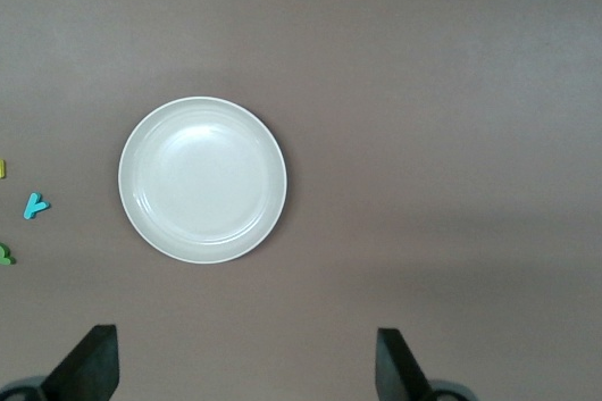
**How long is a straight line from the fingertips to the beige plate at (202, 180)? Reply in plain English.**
From the fingertips, the distance to the beige plate comes to 38.3 cm.

